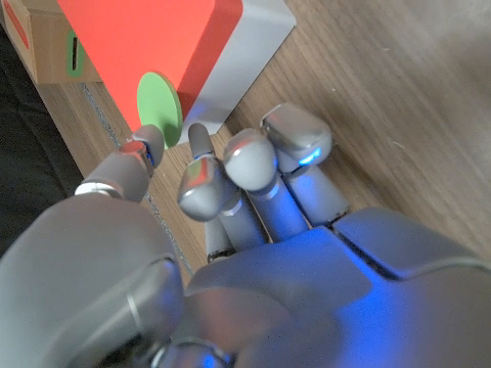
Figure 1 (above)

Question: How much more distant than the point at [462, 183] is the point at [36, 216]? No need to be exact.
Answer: 36 cm

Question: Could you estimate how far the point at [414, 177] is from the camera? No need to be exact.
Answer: 15 cm

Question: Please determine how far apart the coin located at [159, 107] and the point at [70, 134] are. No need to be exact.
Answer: 52 cm

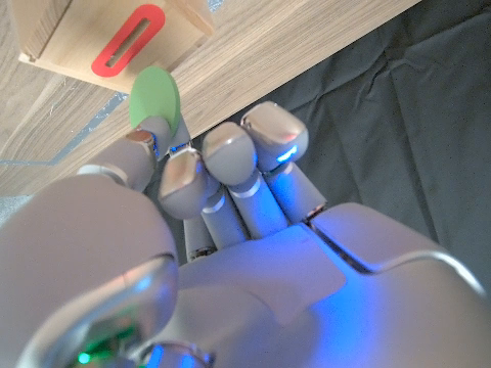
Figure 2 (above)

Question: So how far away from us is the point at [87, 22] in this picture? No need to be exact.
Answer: 12 cm

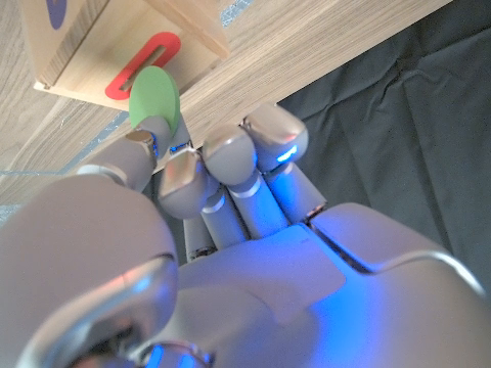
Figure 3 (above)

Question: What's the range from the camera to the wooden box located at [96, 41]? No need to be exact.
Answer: 11 cm

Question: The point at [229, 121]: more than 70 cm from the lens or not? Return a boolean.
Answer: false

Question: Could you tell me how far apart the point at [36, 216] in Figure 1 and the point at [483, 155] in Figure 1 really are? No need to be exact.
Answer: 73 cm

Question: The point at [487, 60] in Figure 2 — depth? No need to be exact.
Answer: 39 cm

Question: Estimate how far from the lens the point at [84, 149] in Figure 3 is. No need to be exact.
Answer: 38 cm

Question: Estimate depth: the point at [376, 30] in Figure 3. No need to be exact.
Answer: 37 cm

